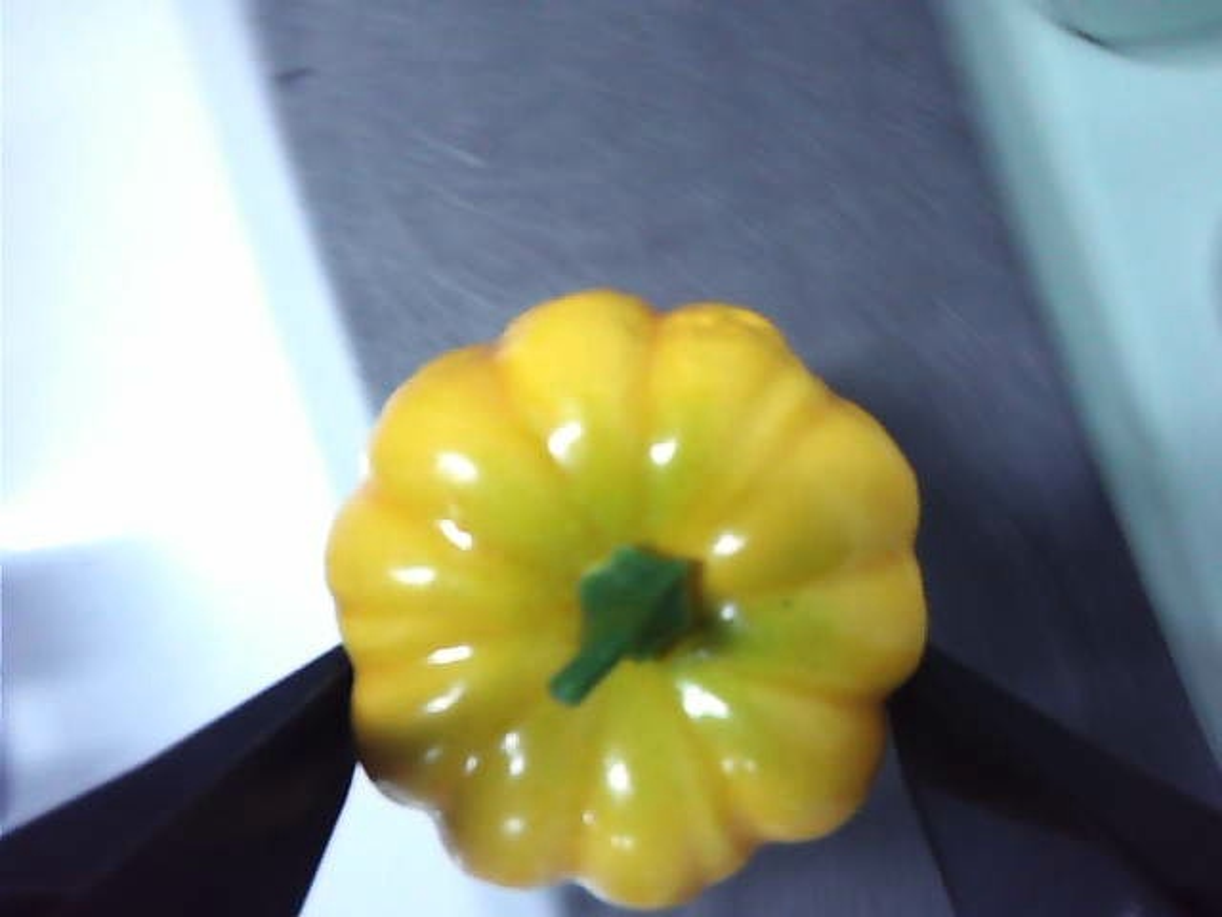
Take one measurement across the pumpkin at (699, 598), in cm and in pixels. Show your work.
Physical size ≈ 6.9 cm
Edges: (337, 598), (921, 598)
Size in the image = 921 − 337 = 584 px
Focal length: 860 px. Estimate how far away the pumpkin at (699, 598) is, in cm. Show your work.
Distance = focal length × physical size ÷ size in the image = 860 × 6.9 ÷ 584 = 10.2 cm
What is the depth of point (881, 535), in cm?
10.0
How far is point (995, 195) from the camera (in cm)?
19.8
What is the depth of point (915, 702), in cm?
10.7
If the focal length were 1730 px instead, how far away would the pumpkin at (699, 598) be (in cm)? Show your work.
Distance = focal length × physical size ÷ size in the image = 1730 × 6.9 ÷ 584 = 20.4 cm
